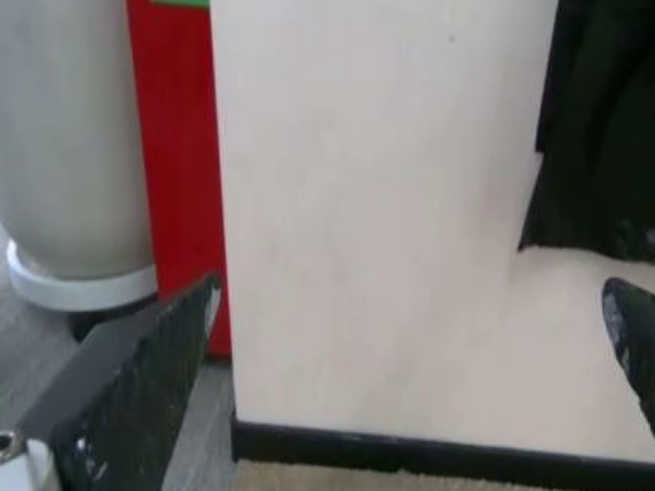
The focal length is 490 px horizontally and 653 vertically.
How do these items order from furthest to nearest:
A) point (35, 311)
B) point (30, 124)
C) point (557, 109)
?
point (35, 311), point (30, 124), point (557, 109)

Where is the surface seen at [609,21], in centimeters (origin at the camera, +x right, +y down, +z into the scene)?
(29.0, -17.2, 48.8)

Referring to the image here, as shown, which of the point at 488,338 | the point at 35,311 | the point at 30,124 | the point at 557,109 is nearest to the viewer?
the point at 557,109

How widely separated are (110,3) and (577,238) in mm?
713

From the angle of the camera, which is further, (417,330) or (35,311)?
(35,311)

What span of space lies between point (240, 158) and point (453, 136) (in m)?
0.26

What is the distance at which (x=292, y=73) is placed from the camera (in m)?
0.58

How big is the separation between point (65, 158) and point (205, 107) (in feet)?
0.87

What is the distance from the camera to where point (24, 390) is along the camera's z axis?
0.89m

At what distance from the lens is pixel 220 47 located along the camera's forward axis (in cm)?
58.4

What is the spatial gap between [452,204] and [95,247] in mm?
662

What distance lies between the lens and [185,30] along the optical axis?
72.8cm

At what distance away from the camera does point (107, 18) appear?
31.05 inches

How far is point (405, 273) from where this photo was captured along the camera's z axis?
643 mm

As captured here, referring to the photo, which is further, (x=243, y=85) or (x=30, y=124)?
(x=30, y=124)

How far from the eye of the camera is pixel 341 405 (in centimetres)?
72.4

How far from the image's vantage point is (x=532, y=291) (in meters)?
0.63

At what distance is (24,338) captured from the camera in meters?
1.00

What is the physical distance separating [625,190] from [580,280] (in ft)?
0.41

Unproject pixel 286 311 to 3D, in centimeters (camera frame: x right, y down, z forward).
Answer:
(-5.4, 6.9, 68.3)

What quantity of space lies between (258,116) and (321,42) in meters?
0.10

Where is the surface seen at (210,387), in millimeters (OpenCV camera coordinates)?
(-209, 193, 887)
